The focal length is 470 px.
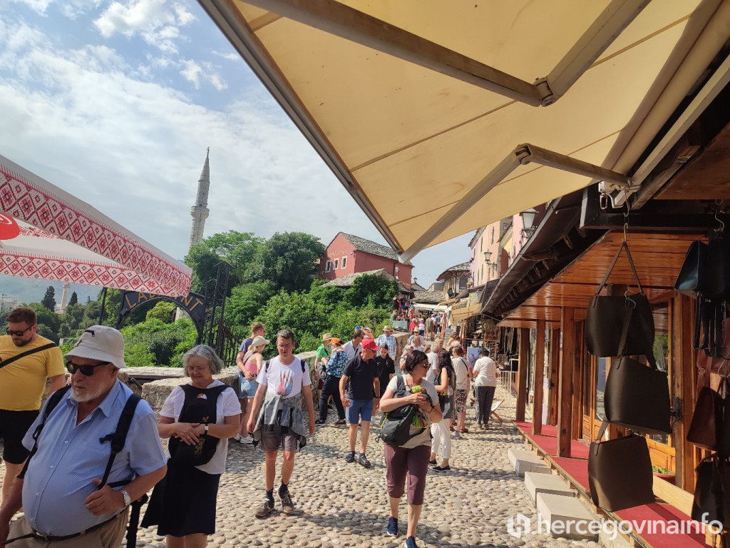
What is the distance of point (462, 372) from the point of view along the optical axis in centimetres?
922

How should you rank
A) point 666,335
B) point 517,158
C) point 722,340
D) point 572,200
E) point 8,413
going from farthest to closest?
point 666,335 → point 8,413 → point 572,200 → point 722,340 → point 517,158

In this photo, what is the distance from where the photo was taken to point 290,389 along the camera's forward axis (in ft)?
15.5

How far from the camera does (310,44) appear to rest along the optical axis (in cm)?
134

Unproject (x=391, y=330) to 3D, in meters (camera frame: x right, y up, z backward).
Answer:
(0.66, -1.42, -11.95)

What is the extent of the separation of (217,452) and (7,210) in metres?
1.96

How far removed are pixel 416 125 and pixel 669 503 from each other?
14.9ft

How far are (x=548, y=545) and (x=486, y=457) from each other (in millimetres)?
3324

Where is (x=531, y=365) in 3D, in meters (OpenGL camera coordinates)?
(5.93, -3.26, -16.72)

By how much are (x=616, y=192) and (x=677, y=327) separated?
9.72ft

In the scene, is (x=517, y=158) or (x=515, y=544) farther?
(x=515, y=544)

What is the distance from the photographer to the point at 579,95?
177cm

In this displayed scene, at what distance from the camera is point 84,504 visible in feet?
6.97

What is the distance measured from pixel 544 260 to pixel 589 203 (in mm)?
1902

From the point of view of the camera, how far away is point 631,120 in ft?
6.34

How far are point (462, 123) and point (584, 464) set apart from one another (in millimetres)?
5876

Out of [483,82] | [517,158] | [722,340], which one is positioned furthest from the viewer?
[722,340]

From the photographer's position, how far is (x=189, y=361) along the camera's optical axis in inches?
129

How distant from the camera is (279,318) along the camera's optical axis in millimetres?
30500

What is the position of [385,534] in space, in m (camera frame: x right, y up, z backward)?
(0.19, -2.38, -4.29)

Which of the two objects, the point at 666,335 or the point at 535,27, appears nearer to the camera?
the point at 535,27

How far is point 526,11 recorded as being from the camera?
132cm

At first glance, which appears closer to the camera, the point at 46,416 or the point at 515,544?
the point at 46,416
